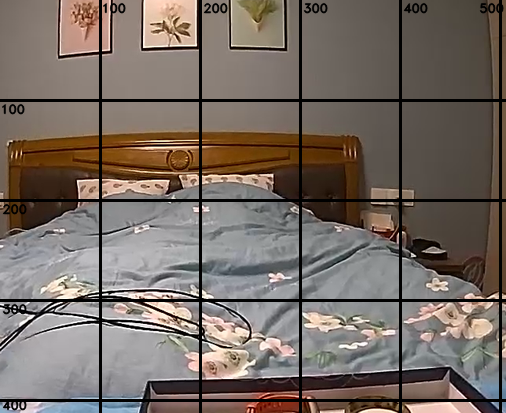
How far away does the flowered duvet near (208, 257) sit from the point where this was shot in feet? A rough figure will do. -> I'd say 4 feet.
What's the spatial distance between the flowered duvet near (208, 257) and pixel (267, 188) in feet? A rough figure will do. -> My estimate is 4 feet.
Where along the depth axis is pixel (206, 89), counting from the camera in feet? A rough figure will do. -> Estimated at 8 feet.
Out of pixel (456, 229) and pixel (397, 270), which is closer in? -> Pixel (397, 270) is in front.
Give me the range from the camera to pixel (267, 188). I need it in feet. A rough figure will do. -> Its depth is about 8 feet.
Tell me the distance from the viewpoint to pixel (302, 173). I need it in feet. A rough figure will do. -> Looks like 8 feet.
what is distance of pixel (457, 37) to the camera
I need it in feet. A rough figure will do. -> Somewhere near 8 feet.
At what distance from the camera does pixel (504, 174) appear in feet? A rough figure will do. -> 8 feet from the camera.
